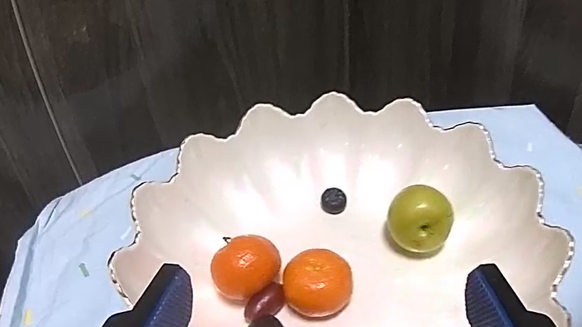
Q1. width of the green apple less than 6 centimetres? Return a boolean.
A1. True

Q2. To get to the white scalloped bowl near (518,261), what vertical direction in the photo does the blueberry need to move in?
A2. down

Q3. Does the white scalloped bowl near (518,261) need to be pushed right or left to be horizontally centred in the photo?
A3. left

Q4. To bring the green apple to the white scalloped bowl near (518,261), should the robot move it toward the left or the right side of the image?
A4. right

